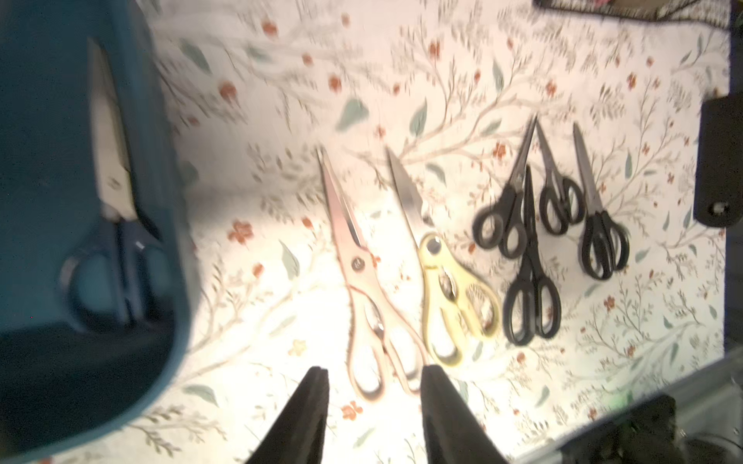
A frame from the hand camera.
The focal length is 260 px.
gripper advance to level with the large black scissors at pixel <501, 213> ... 174 mm
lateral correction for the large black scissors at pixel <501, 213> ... right
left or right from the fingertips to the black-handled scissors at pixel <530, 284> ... right
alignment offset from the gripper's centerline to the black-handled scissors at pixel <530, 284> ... right 167 mm, down 82 mm
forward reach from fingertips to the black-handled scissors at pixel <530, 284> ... 158 mm
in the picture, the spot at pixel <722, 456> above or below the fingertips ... below
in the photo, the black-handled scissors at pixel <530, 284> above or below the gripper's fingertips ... above
